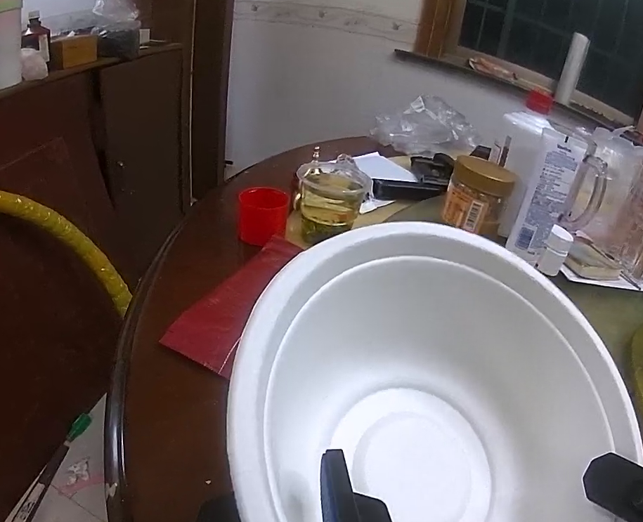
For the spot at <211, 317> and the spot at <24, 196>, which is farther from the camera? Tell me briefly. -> the spot at <24, 196>
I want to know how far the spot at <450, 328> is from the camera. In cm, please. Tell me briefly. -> Approximately 16.0 cm.
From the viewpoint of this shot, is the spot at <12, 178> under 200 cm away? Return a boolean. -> True
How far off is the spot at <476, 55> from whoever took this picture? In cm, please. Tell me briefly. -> Maybe 152.2 cm.
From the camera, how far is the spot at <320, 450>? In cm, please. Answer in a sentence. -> It's about 13.3 cm away.
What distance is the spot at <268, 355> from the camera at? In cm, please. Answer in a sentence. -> I'd estimate 10.1 cm.
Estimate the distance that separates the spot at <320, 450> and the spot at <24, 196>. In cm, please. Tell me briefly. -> Around 98.8 cm.
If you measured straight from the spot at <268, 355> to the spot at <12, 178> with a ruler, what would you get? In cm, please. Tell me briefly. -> 97.7 cm
